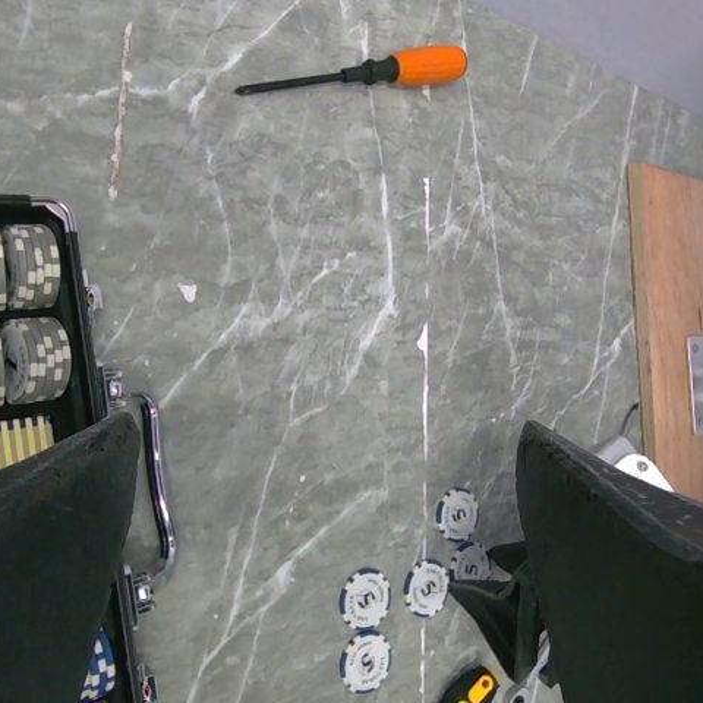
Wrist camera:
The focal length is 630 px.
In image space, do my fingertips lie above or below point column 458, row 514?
above
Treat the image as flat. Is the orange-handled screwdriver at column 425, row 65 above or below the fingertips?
above
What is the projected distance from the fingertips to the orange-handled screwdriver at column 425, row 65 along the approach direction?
37cm
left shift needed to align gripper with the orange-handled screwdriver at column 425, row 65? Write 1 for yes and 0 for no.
0
